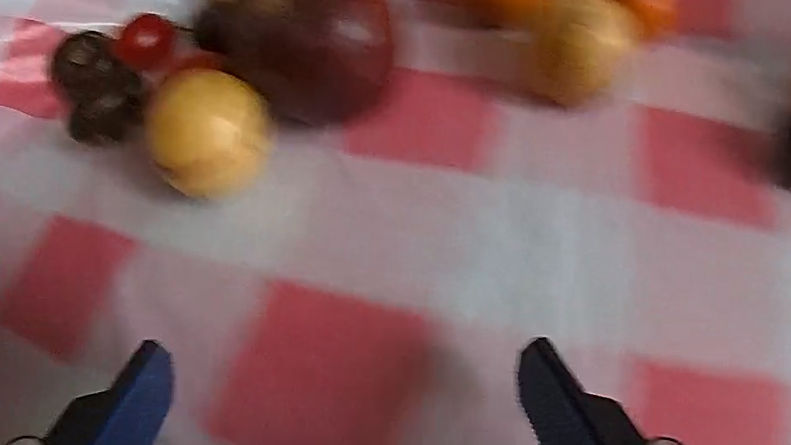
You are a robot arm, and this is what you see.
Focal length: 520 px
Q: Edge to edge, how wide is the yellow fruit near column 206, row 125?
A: Somewhere near 1.7 in.
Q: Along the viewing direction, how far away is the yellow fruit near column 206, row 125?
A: The camera is 6.4 in from the yellow fruit near column 206, row 125.
